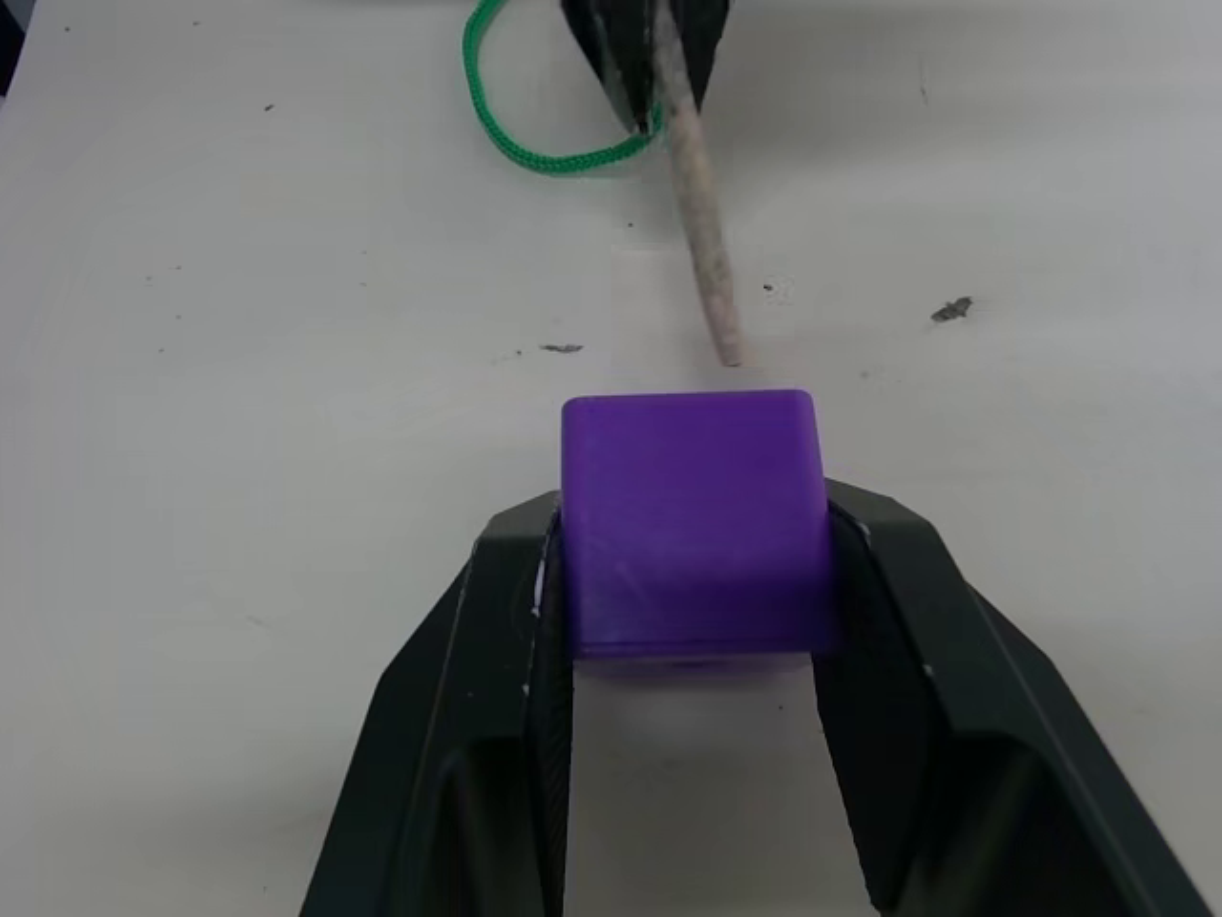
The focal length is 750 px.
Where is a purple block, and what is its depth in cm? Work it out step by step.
Location: (694, 526)
Opposite edges: (564, 531), (829, 519)
Apparent span = sqrt((829 - 564)^2 + (531 - 519)^2) = 265 px
Physical span: about 2.8 cm
Depth = focal length * physical span / apparent span = 750 * 2.8 / 265 = 7.9 cm
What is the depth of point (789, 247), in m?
0.118
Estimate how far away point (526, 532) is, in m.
0.080
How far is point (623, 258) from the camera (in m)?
0.121
